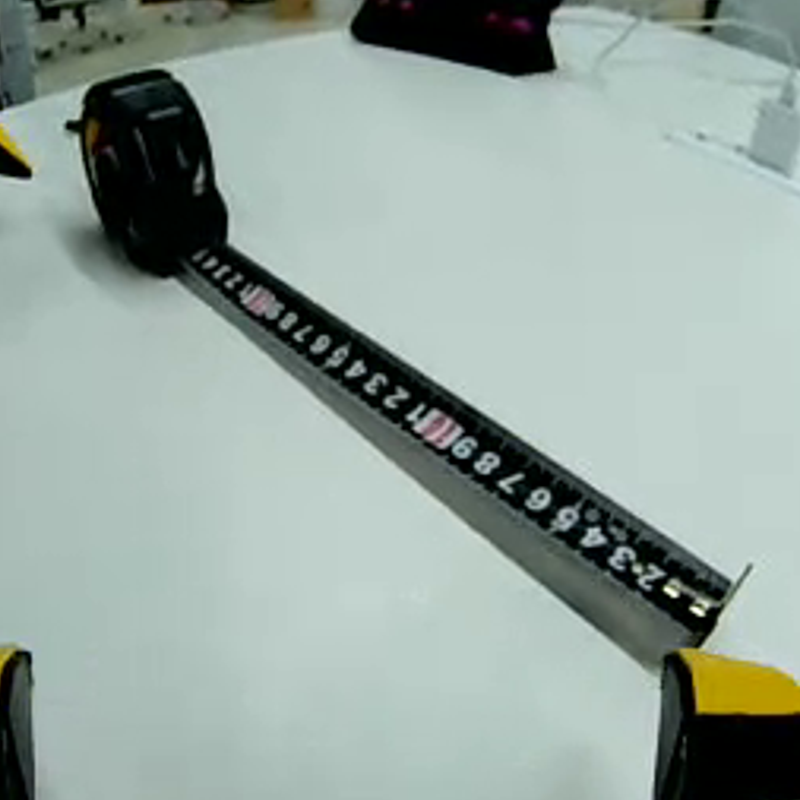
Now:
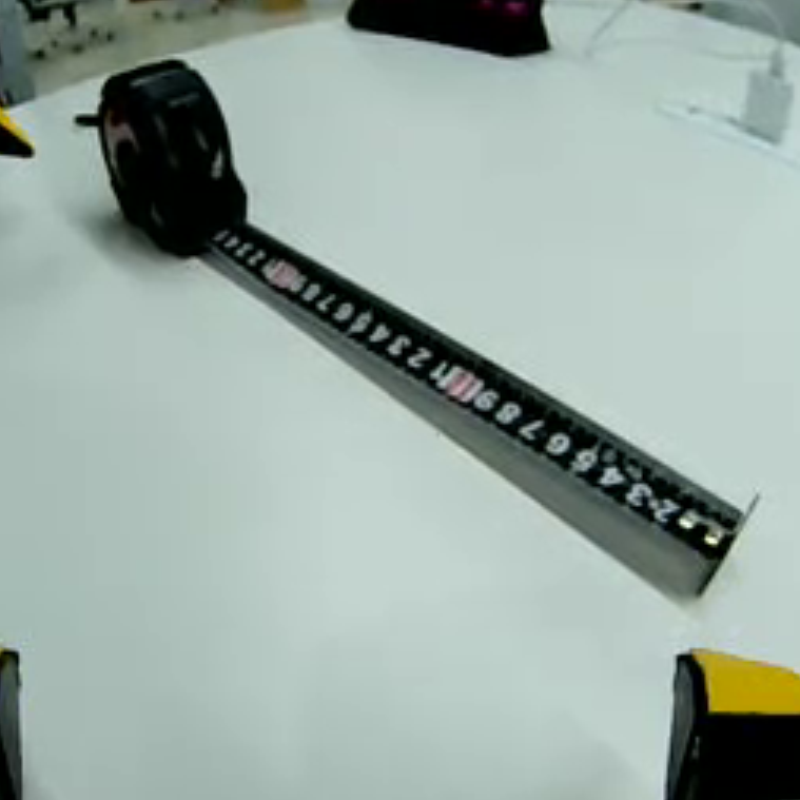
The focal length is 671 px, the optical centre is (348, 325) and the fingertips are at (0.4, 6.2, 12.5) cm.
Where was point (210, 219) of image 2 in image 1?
[188, 238]
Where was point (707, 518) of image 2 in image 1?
[693, 587]
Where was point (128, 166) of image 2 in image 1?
[107, 179]
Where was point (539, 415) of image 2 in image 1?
[519, 467]
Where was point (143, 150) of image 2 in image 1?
[122, 164]
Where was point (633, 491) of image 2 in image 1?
[617, 554]
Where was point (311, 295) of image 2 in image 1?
[287, 324]
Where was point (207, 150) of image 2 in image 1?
[187, 166]
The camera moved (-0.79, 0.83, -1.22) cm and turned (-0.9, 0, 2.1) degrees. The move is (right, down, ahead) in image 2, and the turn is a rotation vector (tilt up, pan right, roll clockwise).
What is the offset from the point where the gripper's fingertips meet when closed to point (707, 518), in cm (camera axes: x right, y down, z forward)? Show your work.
Same point in image 1: (693, 587)
Lens distortion: too large to triangulate
Depth: about 16.3 cm
Right of the camera: about 10.1 cm
Down from the camera: about 5.4 cm
From the fingertips = (right, down, depth) - fingertips = (10.1, 5.4, 16.3) - (0.4, 6.2, 12.5) = (9.7, -0.8, 3.8) cm
Would closing now pinch that exact spot? no
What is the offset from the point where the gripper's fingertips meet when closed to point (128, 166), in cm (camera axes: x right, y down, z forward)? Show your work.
Same point in image 1: (107, 179)
Lens distortion: large, but it mostly cancels out here
With the camera's turn undone = (107, 179) rotated by (0.9, 0, -2.1) degrees = (101, 177)
Parallax in x = 101 - 128 = -27 px
Pixels from centre = 101 - 348 = -247 px
Depth = (focal length * move right - pixels from centre * move ahead) / parallax = (671 * (-0.79) - (-247) * (-1.22)) / (-27) = (-530.09 - 301.34) / (-27) = -831.43 / (-27) = 30.8 cm
Right of the camera: about -10.7 cm
Down from the camera: about -7.8 cm
From the fingertips = (right, down, depth) - fingertips = (-10.7, -7.8, 30.8) - (0.4, 6.2, 12.5) = (-11.1, -14.0, 18.3) cm
Would closing now pinch that exact spot? no
